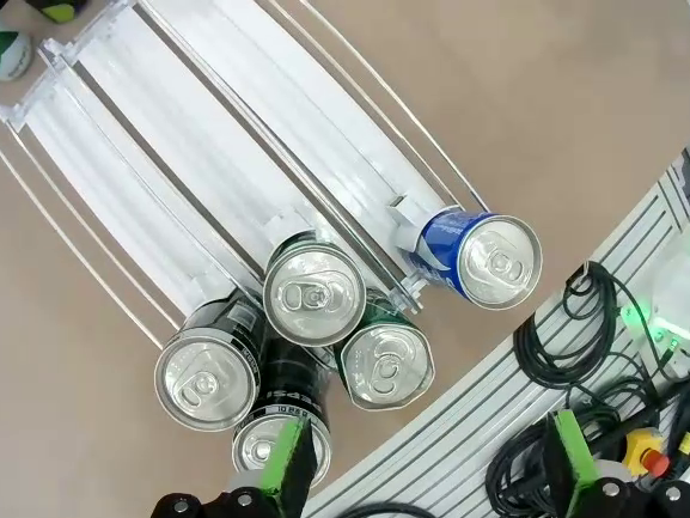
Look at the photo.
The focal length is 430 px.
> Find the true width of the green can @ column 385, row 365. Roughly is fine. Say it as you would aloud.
Five centimetres
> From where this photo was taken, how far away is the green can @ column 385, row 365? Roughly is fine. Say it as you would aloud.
Twenty-two centimetres
